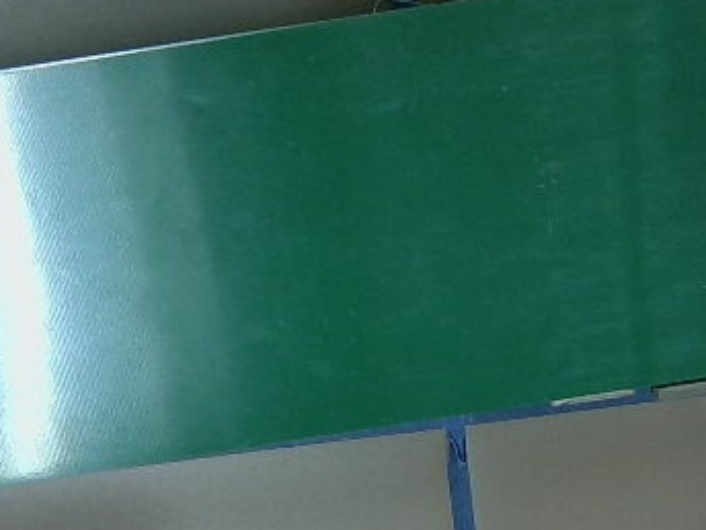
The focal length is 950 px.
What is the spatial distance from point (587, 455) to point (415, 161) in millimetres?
178

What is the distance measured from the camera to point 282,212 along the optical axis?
343 mm

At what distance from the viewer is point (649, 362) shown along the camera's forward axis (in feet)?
1.127

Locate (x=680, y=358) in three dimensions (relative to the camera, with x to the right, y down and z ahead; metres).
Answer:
(0.122, 0.035, 0.342)

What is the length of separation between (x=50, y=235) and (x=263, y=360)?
3.41 inches

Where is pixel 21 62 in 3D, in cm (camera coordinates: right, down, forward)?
(-13.3, -8.2, 40.6)

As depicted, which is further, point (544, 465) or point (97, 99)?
point (544, 465)

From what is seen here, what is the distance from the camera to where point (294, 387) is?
357mm

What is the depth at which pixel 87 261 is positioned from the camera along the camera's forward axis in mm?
353

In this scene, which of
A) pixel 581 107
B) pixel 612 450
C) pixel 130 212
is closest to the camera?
pixel 581 107

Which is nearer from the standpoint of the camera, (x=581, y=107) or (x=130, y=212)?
(x=581, y=107)

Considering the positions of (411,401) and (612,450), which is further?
(612,450)

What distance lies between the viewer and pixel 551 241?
337 mm

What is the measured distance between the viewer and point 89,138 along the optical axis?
343 mm

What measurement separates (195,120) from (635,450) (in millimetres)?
245

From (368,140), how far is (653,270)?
0.113 m

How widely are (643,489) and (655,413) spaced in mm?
38

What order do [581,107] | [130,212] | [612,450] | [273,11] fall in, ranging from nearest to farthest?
[581,107] < [130,212] < [273,11] < [612,450]

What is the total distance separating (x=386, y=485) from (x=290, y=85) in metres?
0.199

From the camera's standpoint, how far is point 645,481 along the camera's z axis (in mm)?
430

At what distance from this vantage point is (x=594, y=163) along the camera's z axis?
33.0 centimetres

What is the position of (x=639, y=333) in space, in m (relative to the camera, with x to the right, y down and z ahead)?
(0.106, 0.026, 0.342)

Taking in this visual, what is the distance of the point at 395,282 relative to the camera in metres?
0.346
